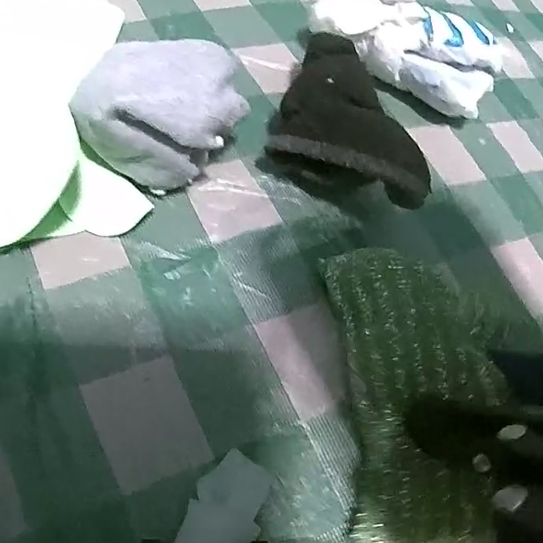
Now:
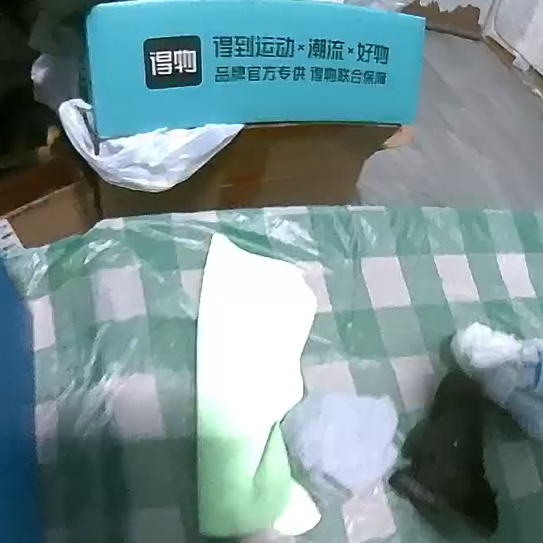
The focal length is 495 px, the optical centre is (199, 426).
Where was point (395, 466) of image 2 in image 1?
[261, 146]
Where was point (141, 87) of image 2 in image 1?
out of view
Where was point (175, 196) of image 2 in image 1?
hidden
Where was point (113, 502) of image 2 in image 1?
out of view
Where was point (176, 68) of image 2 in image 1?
out of view
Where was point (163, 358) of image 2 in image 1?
out of view
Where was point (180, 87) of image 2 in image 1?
out of view
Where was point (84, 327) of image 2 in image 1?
out of view
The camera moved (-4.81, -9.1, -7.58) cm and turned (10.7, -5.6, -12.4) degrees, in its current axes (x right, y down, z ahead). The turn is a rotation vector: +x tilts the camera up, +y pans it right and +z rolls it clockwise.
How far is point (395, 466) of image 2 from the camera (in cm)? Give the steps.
Match in image 1: (261, 146)
Lens distortion: too large to triangulate
Depth: about 26.2 cm
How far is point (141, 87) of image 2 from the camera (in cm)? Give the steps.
Match in image 1: out of view, so can't triangulate
Depth: about 36.5 cm
